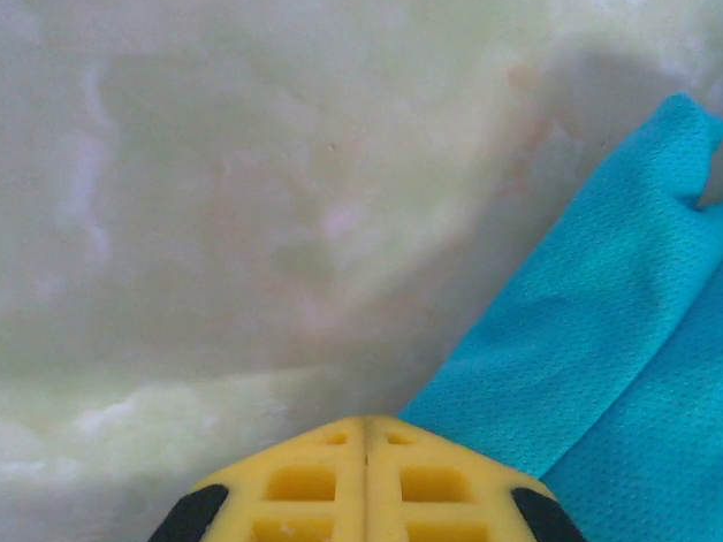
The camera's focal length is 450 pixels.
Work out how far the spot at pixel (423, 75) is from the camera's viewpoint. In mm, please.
100 mm
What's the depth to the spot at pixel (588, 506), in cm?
8.9 cm
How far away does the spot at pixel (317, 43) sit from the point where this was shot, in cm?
9.6 cm
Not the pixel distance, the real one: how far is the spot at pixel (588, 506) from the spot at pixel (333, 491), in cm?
5.4 cm
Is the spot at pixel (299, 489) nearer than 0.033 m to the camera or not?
no
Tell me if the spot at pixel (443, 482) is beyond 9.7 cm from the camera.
no
